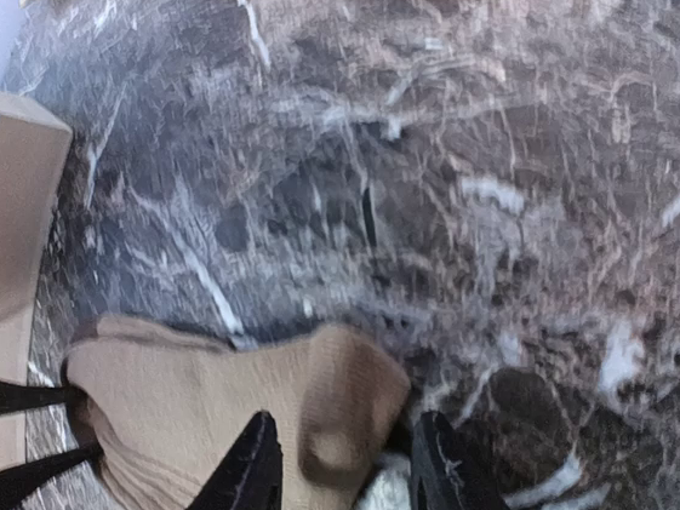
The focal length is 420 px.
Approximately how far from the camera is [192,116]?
0.148m

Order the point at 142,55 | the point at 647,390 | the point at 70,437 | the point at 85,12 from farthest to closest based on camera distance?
the point at 85,12 > the point at 70,437 > the point at 142,55 > the point at 647,390

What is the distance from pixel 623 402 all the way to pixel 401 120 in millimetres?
85

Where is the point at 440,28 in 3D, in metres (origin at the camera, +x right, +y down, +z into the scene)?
(0.027, -0.061, 0.098)

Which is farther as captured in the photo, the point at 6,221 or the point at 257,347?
the point at 6,221

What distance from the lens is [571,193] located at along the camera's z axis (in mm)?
80

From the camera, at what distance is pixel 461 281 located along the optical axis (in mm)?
92

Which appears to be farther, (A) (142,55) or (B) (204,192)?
(A) (142,55)

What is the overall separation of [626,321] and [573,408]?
0.86 inches

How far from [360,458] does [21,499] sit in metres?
0.146

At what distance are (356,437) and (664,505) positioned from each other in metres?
0.078

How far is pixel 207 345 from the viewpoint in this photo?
0.431 ft

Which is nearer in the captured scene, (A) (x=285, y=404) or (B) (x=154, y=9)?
(A) (x=285, y=404)

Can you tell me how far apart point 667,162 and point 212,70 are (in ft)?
0.492

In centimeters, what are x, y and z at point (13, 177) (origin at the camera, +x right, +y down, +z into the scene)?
(-19.6, -4.8, 19.4)

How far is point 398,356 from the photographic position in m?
0.098

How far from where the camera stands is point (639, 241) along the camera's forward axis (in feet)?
0.234

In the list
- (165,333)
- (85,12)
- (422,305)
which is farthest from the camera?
(85,12)

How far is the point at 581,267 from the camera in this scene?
78mm

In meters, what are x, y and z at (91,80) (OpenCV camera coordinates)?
(-0.155, -0.110, 0.212)

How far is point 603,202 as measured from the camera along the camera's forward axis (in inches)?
2.99

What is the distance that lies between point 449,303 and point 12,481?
0.587ft

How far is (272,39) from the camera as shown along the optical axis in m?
0.129
